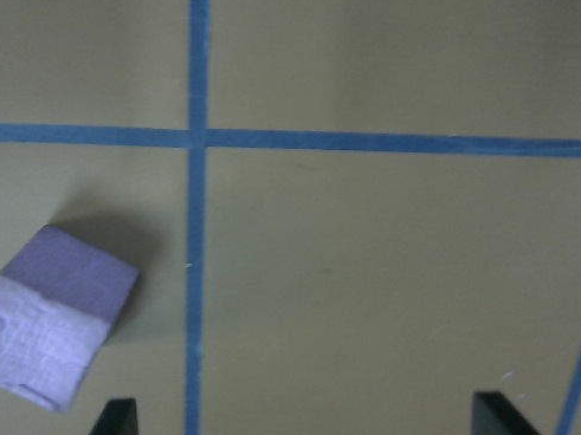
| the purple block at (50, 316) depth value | 25 cm |
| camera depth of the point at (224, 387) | 35 cm |
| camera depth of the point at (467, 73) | 28 cm |
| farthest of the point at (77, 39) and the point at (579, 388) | the point at (579, 388) |
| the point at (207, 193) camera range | 30 cm |
